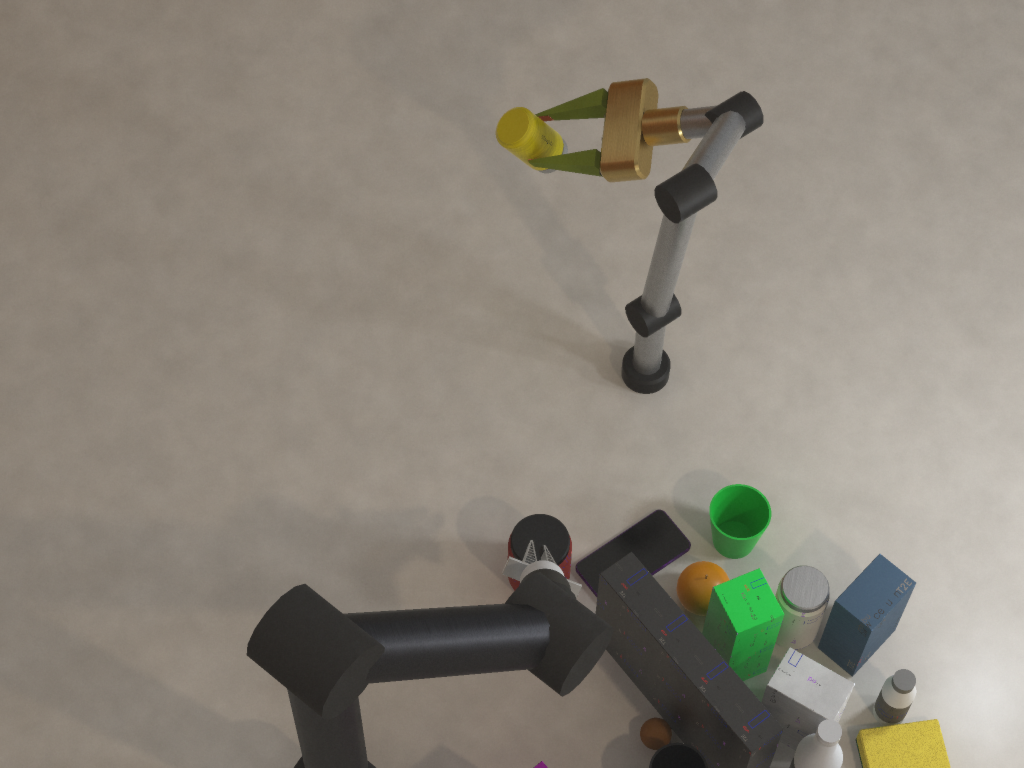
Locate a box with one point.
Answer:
[866,614]

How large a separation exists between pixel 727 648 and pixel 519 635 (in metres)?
0.451

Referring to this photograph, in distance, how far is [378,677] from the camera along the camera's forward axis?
219.9 centimetres

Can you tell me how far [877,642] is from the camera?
2.747 metres

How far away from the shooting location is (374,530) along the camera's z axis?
2880 mm

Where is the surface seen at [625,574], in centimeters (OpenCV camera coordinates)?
(14.7, 24.8, 262.2)

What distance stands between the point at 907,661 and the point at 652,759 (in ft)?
1.372

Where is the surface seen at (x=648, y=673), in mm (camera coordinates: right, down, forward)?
(182, 385, 2686)

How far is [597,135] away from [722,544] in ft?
2.483

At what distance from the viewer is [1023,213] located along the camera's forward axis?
10.348ft

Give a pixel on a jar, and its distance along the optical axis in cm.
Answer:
[529,137], 283.6 cm

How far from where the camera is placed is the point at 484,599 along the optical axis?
2829mm

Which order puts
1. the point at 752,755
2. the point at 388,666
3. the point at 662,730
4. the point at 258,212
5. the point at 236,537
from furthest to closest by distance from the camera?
the point at 258,212 > the point at 236,537 > the point at 662,730 > the point at 752,755 > the point at 388,666

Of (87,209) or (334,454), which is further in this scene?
(87,209)

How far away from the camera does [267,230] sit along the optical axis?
3.130m

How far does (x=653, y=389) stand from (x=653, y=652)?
1.632 ft

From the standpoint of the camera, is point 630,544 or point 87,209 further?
point 87,209

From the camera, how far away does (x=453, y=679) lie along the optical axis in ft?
9.090

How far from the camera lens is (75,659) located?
278.2cm
